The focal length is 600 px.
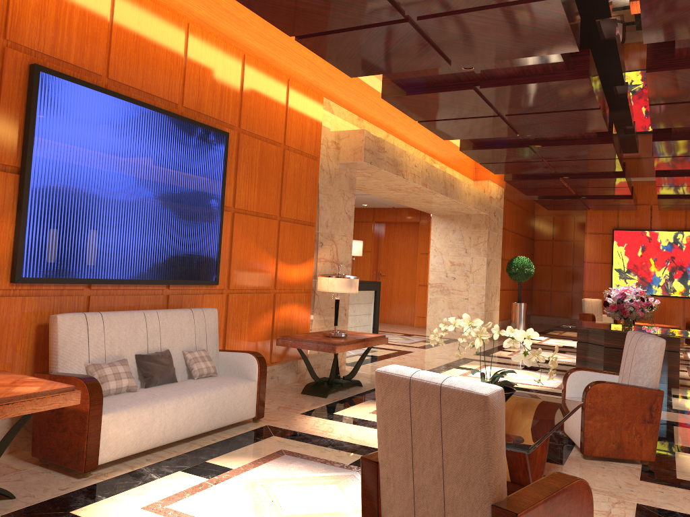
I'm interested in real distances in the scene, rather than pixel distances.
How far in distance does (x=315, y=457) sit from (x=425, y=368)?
4.55 m

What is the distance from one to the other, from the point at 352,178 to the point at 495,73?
2.75 metres

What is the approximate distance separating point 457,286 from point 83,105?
400 inches

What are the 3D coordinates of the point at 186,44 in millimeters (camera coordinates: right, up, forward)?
(-1401, 1683, 5270)

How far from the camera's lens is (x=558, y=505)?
2.14m

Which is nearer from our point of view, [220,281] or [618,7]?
[220,281]

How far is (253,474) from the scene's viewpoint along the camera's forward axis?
382cm

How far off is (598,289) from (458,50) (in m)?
12.9

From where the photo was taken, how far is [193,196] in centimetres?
529

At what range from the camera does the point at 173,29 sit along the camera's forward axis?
16.7 ft

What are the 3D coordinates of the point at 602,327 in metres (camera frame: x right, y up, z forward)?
(3.61, -1.30, 8.38)

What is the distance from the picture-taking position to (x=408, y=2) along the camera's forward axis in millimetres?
4285

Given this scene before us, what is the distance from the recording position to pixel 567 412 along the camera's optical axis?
12.8 ft

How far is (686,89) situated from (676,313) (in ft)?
37.2

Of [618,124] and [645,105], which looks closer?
[645,105]

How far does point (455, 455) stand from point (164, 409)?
2.60 meters

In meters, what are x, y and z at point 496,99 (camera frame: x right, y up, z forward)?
(1.64, 1.47, 6.47)

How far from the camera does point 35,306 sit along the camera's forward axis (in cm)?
404

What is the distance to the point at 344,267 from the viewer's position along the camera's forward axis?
26.3 ft

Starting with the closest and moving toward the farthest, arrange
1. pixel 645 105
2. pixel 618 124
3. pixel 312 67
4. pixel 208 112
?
pixel 208 112
pixel 312 67
pixel 645 105
pixel 618 124

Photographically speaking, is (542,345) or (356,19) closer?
(356,19)

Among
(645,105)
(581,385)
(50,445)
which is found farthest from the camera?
(645,105)

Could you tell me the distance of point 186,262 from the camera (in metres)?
5.23
